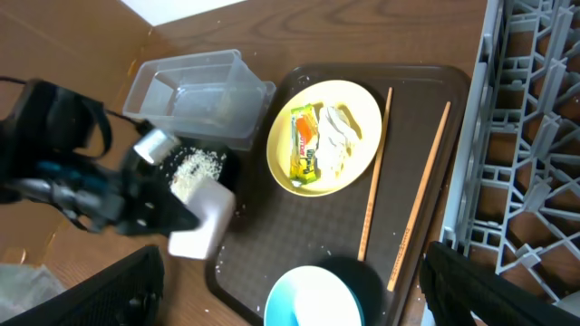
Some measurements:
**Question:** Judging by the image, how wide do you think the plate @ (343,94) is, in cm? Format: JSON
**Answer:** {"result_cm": 18.6}

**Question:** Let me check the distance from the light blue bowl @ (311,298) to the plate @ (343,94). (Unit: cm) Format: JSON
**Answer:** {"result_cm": 28.9}

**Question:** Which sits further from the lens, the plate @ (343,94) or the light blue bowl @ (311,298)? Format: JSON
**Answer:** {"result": "plate"}

